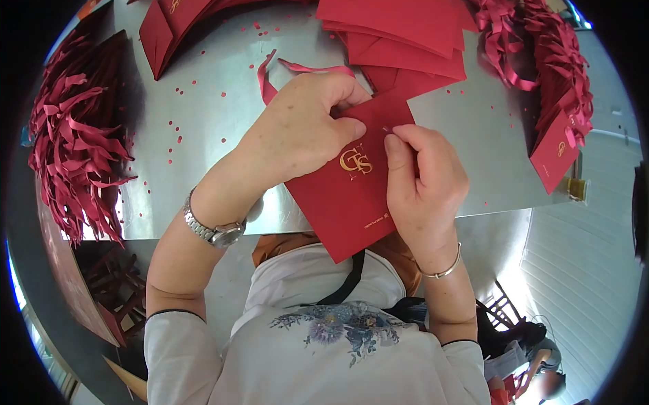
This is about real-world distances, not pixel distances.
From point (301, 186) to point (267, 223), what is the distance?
0.676ft

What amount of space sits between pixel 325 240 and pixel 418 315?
0.849 ft

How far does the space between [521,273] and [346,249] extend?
2378mm

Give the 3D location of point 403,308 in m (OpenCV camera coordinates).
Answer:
(0.139, 0.183, 0.315)

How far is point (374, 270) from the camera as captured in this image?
331 millimetres

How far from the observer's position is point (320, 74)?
0.128 m

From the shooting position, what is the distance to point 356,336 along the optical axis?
0.179 meters

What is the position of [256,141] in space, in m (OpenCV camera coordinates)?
(-0.042, -0.038, 0.121)

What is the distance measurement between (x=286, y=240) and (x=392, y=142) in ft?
0.875

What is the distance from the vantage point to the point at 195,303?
181 mm

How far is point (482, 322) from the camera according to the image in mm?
1225

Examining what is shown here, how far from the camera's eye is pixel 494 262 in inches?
49.74

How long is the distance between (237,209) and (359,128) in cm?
12.0

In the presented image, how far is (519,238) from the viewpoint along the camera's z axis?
4.055ft

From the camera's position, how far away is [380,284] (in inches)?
12.22

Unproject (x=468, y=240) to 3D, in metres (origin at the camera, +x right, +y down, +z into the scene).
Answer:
(0.961, 0.244, 1.147)

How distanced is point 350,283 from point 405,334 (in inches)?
4.78

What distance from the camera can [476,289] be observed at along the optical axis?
51.80 inches
